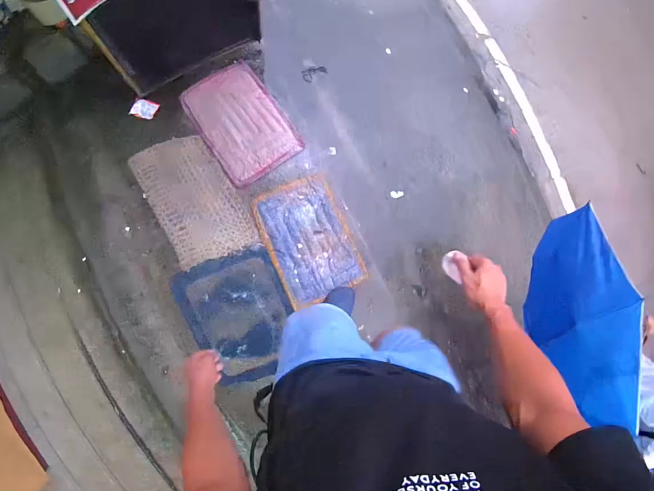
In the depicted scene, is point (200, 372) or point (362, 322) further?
point (362, 322)

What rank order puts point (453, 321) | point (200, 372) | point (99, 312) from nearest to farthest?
1. point (200, 372)
2. point (99, 312)
3. point (453, 321)

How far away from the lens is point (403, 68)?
150.0cm

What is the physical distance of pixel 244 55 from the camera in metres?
1.30

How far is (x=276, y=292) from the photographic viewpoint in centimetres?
130.2

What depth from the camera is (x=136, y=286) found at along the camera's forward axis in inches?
47.59

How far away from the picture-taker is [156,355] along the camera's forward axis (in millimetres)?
1198

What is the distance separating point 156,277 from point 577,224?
57.26 inches

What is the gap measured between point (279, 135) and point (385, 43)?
2.421ft

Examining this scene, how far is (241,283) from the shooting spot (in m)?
1.29

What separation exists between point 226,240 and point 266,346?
16.92 inches

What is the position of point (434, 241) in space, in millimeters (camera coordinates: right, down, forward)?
(452, -15, 1433)

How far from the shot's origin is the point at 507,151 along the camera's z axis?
1.61m

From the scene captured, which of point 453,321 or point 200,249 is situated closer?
point 200,249

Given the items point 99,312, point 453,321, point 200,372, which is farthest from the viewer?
point 453,321

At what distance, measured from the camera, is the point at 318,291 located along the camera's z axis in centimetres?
132.2

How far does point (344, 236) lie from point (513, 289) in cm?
88.0

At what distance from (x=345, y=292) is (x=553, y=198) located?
135.1 centimetres

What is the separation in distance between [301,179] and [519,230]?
3.515ft

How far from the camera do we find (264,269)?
1.30 meters

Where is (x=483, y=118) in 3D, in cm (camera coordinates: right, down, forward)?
(78.8, -65.0, 158.4)

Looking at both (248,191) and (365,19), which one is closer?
(248,191)

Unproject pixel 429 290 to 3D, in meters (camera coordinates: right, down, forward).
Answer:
(0.422, 0.186, 1.409)
